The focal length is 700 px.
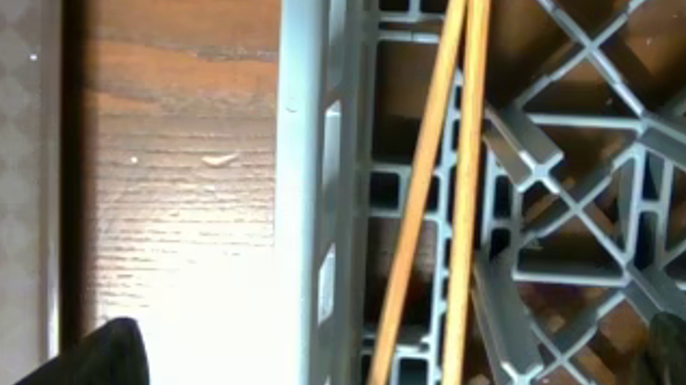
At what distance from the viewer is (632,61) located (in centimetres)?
23.8

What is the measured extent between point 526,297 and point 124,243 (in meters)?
0.153

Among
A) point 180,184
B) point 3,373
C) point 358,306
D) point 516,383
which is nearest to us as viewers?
point 516,383

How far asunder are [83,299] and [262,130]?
0.325 ft

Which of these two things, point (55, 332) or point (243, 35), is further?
point (55, 332)

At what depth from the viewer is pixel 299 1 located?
14.7 cm

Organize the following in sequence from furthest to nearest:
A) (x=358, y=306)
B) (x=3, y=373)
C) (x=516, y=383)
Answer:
1. (x=3, y=373)
2. (x=358, y=306)
3. (x=516, y=383)

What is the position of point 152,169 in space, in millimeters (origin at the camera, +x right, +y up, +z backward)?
(-71, 9, -269)

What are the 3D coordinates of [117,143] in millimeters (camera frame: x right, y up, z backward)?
(-84, 19, -268)

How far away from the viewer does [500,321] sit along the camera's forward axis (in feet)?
0.651

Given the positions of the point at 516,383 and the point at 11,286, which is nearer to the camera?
the point at 516,383

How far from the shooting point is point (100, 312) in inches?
11.25

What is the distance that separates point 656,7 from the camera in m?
0.231

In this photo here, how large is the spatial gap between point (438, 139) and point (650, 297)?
86 millimetres

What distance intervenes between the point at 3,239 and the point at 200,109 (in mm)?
93

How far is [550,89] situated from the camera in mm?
237

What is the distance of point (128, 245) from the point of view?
0.278m

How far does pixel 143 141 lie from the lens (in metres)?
0.267

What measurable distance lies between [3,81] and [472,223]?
7.07 inches

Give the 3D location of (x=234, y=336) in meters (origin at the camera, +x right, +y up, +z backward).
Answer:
(-0.041, -0.055, -0.283)

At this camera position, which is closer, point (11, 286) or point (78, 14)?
point (78, 14)

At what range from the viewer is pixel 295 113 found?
0.502ft

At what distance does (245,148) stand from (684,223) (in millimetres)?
159
